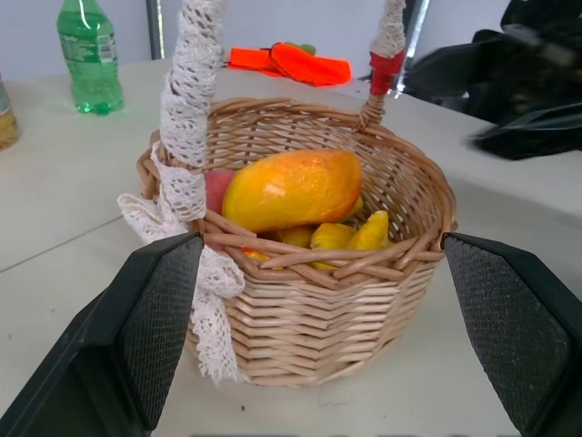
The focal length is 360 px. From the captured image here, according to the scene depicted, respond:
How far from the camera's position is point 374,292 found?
6.48 inches

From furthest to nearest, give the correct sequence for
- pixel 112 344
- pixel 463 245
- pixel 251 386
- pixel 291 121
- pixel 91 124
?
pixel 91 124 > pixel 291 121 > pixel 251 386 > pixel 463 245 > pixel 112 344

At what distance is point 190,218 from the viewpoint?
0.149 m

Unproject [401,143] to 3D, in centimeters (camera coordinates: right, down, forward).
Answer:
(8.4, -5.9, 27.6)

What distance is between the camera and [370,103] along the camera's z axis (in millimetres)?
279

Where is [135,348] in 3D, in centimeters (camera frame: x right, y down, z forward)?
(-2.7, 2.2, 6.2)

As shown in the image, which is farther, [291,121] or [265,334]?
[291,121]

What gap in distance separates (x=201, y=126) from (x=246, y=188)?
0.086 m

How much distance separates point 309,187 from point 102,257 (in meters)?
0.169

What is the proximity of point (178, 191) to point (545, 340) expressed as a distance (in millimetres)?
124

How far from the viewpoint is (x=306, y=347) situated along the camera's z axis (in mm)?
179

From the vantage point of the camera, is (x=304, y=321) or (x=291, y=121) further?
(x=291, y=121)

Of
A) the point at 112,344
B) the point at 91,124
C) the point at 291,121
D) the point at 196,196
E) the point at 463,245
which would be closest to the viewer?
the point at 112,344

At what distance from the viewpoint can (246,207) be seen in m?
0.220

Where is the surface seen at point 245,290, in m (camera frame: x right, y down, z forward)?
(-0.020, 0.031, 0.154)

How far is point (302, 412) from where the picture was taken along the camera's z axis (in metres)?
0.196

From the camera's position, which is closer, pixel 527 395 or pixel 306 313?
pixel 527 395

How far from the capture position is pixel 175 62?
0.403 feet

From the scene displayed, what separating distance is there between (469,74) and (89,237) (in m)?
0.303

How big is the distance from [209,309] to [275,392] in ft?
0.244

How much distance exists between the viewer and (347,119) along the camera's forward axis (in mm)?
296

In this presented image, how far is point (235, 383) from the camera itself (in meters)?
0.204

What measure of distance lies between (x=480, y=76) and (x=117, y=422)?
261 millimetres
